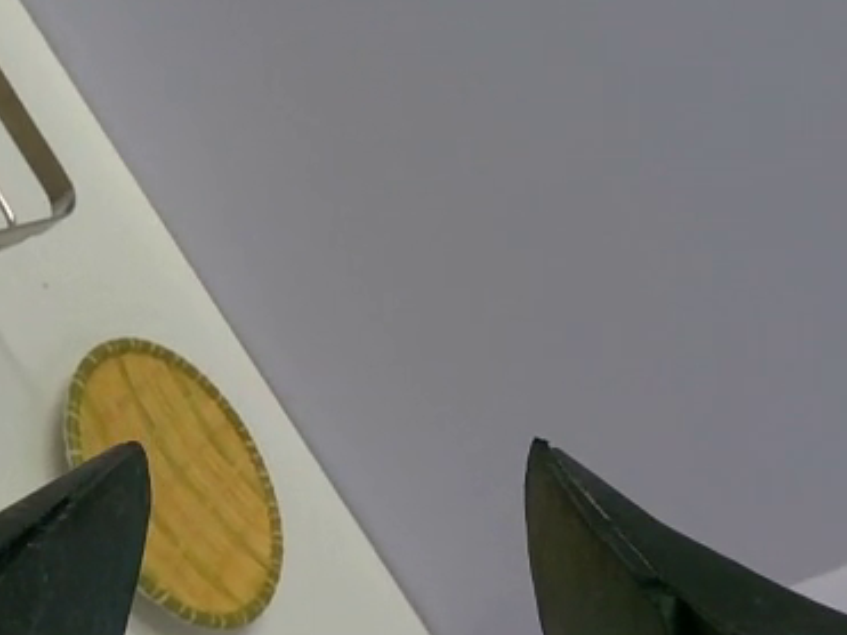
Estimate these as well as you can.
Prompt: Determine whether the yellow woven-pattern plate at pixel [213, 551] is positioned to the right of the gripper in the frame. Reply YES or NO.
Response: NO

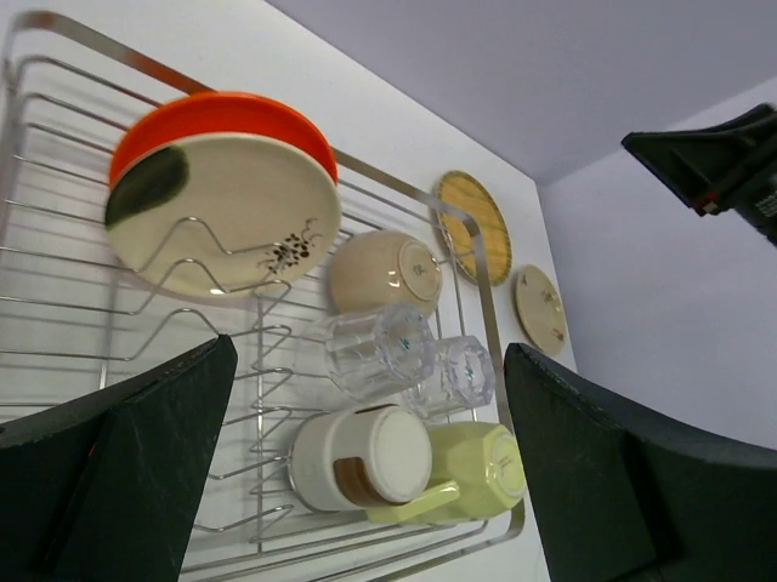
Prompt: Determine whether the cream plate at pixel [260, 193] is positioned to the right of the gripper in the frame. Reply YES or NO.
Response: NO

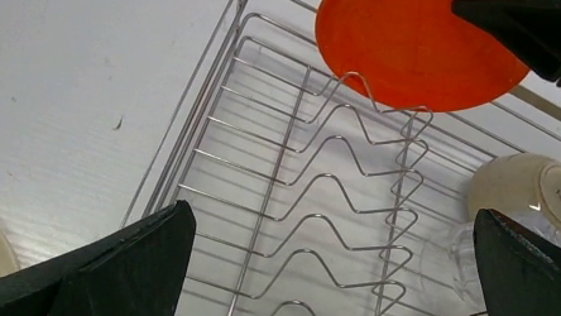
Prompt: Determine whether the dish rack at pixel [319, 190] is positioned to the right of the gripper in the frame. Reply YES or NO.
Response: NO

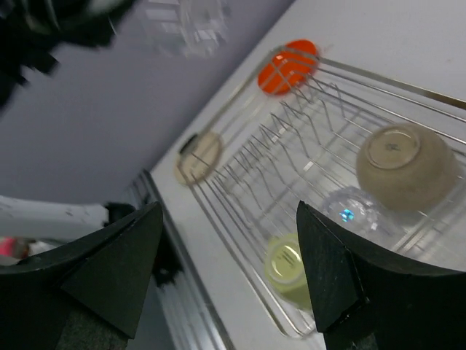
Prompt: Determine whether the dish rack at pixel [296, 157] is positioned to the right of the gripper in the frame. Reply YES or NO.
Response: YES

